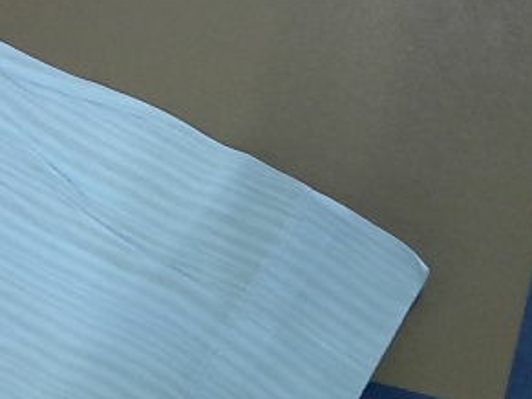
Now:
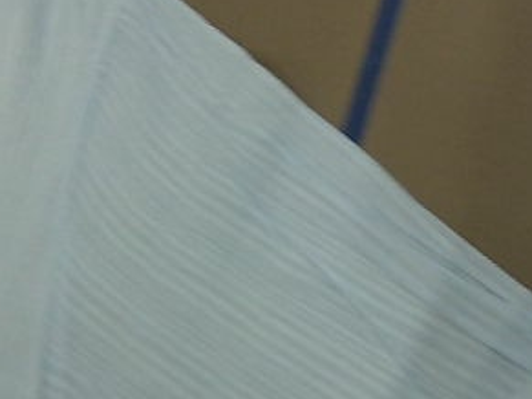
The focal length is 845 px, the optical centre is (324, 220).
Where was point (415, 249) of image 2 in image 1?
out of view
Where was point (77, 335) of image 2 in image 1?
out of view
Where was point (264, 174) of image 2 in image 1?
out of view
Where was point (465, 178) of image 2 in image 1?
out of view
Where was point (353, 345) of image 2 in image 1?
out of view
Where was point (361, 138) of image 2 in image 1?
out of view
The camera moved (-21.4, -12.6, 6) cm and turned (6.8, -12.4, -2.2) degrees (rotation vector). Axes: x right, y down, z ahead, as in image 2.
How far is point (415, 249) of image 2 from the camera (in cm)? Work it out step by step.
In image 1: out of view, so can't triangulate
Depth by eye ≈ 33.3 cm
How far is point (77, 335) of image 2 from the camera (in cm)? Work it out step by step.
In image 1: out of view, so can't triangulate
Depth by eye ≈ 36.3 cm
